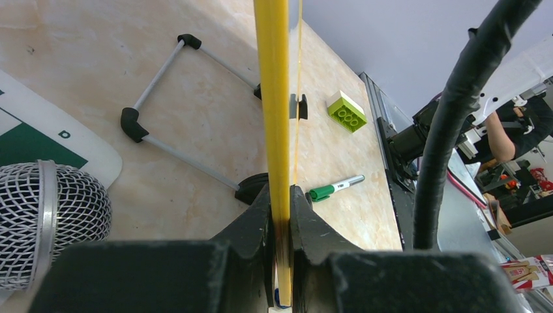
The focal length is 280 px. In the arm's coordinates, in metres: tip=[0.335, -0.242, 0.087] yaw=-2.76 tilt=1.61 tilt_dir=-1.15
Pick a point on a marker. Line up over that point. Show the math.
Marker: at (319, 193)
Where the gripper would land: (210, 244)
Offset right in the image ≈ 0.112 m
Offset up in the image ≈ 0.091 m
Image right, in the arm's axes = (cos(yaw), sin(yaw)) = (cos(-2.76), sin(-2.76)) = (-0.928, -0.372)
Image up, in the arm's axes = (-sin(yaw), cos(yaw)) = (0.372, -0.928)
Move = offset right · image right + offset up · image up = 0.112 · (-0.928, -0.372) + 0.091 · (0.372, -0.928) = (-0.070, -0.126) m
Target = tip + move = (0.335, -0.242) + (-0.070, -0.126) = (0.265, -0.368) m
Distance to move = √((-0.070)² + (-0.126)²) = 0.144 m
Lined up before the move (within 0.02 m)? 0.144 ≥ 0.02, so no
